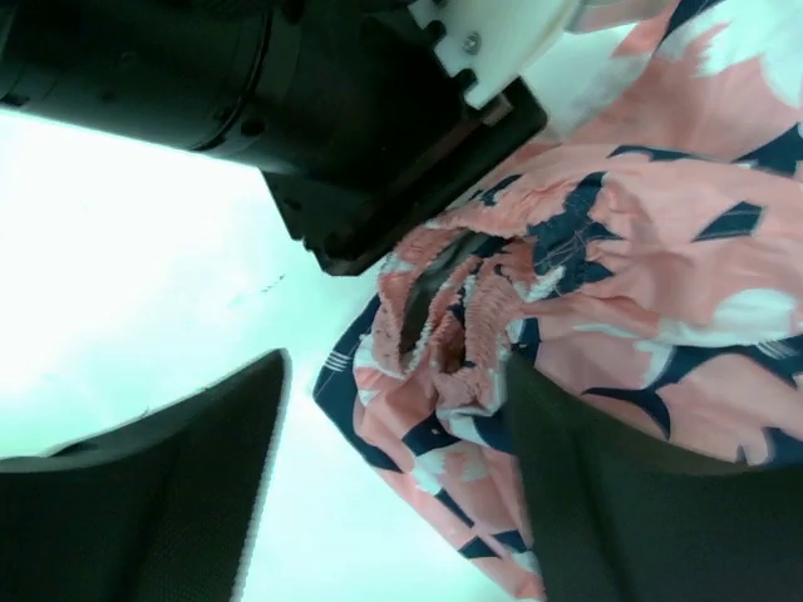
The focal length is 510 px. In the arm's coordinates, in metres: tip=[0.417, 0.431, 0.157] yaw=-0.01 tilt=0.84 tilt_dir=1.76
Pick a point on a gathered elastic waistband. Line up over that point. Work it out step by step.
Gathered elastic waistband: pixel (433, 314)
Going straight down, the gripper lands at: (443, 338)
Offset right in the picture ≈ -0.005 m
Offset up in the picture ≈ 0.012 m
Picture right, in the arm's axes = (cos(yaw), sin(yaw)) = (cos(-0.01), sin(-0.01)) = (1.000, -0.010)
Picture up, in the arm's axes = (-sin(yaw), cos(yaw)) = (0.010, 1.000)
Move = offset right * picture right + offset up * picture up = -0.005 * (1.000, -0.010) + 0.012 * (0.010, 1.000) = (-0.005, 0.012) m
Target = tip + move = (0.417, 0.431) + (-0.005, 0.012) = (0.412, 0.443) m
Length of the move = sqrt((-0.005)^2 + 0.012^2) = 0.013 m
Lined up before moving (within 0.02 m)? 0.013 < 0.02, so yes
